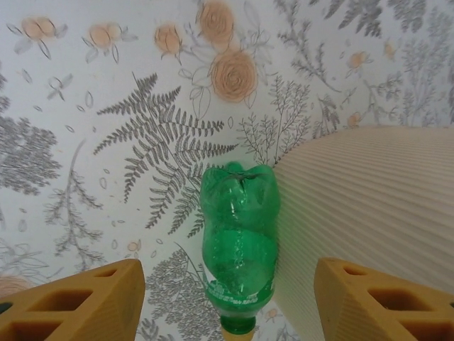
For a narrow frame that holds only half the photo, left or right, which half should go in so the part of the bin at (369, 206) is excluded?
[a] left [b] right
a
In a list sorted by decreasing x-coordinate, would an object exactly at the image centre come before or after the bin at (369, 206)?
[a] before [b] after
b
